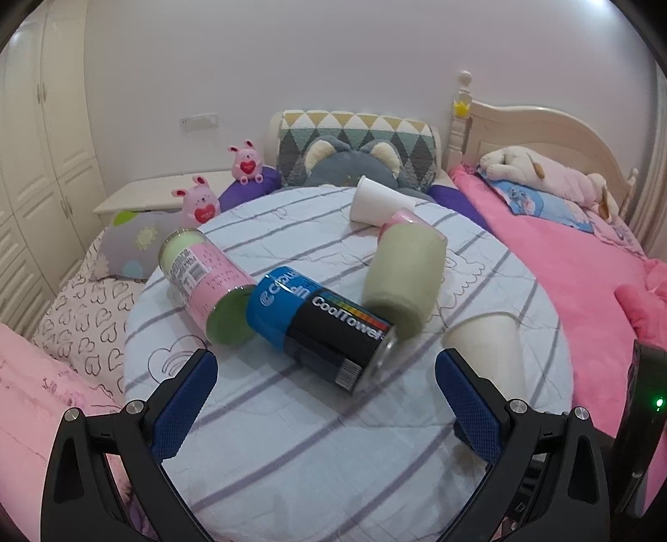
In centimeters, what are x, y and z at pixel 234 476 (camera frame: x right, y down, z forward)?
(-6.7, 14.2, 13.1)

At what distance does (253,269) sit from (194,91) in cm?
125.6

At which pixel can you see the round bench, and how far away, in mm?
(288, 443), 157 mm

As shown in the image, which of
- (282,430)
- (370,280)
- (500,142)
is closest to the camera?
(282,430)

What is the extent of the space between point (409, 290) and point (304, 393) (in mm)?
118

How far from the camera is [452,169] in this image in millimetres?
1099

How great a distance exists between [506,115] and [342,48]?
809 mm

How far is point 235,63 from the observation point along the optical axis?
2.862 feet

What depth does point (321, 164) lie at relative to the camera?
896mm

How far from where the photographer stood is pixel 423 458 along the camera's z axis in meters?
0.148

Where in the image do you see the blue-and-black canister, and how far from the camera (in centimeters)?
[320,325], 17.8 centimeters

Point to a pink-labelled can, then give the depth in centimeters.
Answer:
[202, 279], 19.7 centimeters

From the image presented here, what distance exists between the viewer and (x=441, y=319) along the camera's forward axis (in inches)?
10.08

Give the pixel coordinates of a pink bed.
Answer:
[565,271]

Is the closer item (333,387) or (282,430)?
(282,430)

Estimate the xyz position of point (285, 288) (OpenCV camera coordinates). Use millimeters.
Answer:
(-36, 13, 196)

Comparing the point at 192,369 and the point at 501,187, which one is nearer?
the point at 192,369

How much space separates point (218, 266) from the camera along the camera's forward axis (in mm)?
209

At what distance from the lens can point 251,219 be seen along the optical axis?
0.393 metres

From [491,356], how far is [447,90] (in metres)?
1.222

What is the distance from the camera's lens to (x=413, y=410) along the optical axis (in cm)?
18.1
